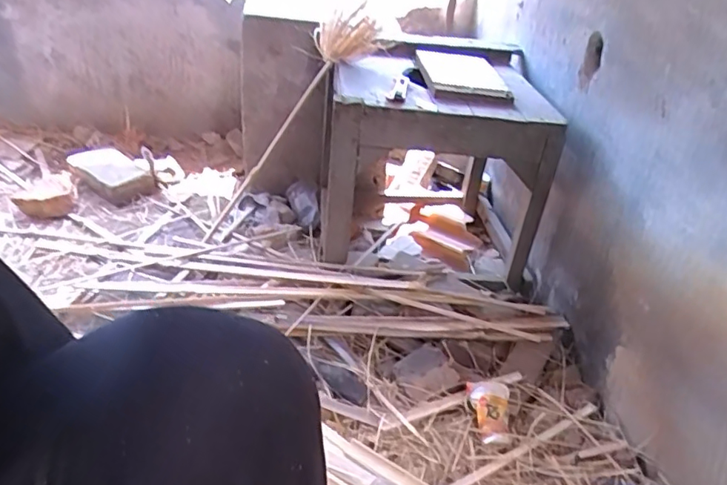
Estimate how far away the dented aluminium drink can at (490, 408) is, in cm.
88.6
